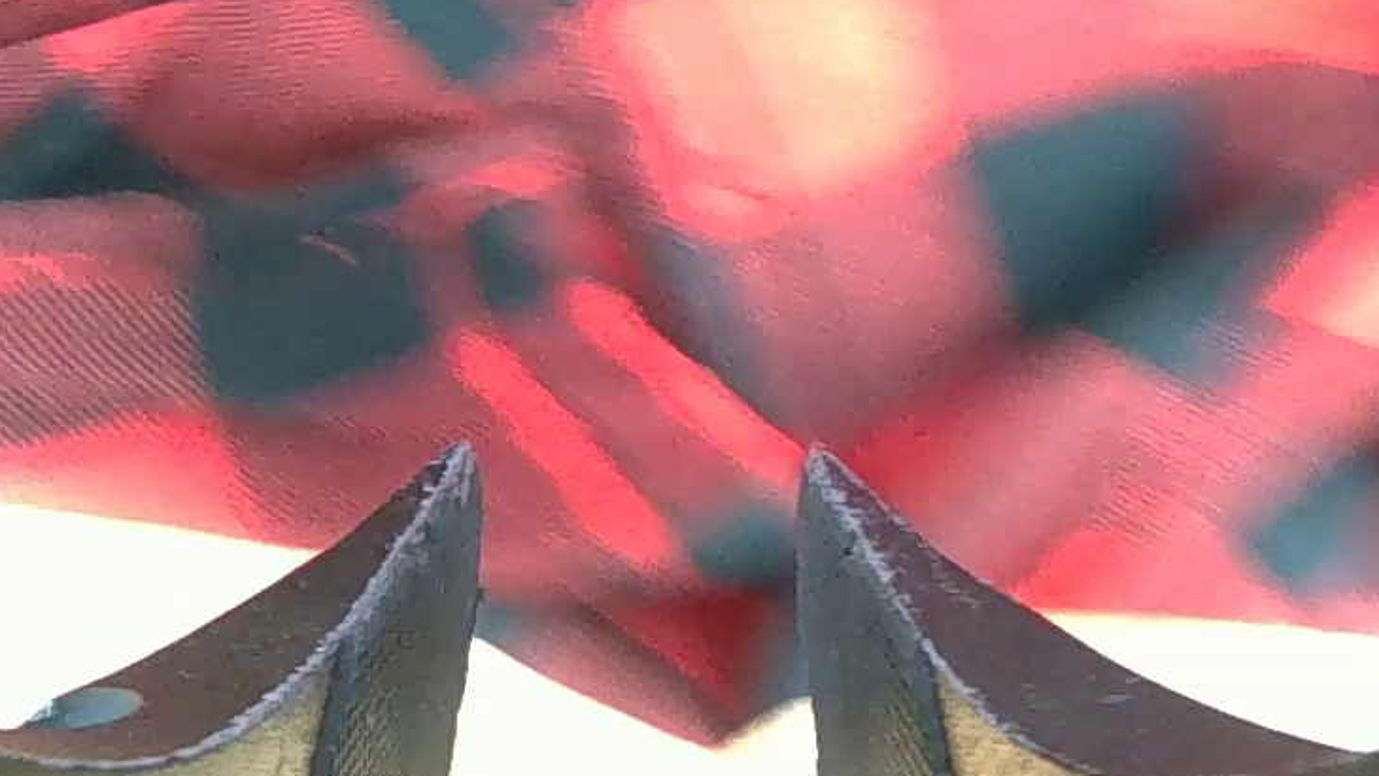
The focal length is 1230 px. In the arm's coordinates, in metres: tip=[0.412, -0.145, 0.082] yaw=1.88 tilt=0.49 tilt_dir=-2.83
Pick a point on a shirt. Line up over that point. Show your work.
Shirt: pixel (837, 151)
Going straight down, the gripper lands at: (641, 359)
Gap right in the picture ≈ 0.029 m
Gap up in the picture ≈ 0.031 m
Picture right, in the arm's axes = (cos(yaw), sin(yaw)) = (cos(1.88), sin(1.88)) = (-0.304, 0.953)
Picture up, in the arm's axes = (-sin(yaw), cos(yaw)) = (-0.953, -0.304)
Move = gap right × picture right + gap up × picture up = 0.029 × (-0.304, 0.953) + 0.031 × (-0.953, -0.304) = (-0.038, 0.018) m
New position = tip + move = (0.412, -0.145) + (-0.038, 0.018) = (0.374, -0.127) m
Length of the move = √((-0.038)² + 0.018²) = 0.042 m
Lined up already (within 0.02 m)? 0.042 ≥ 0.02, so no
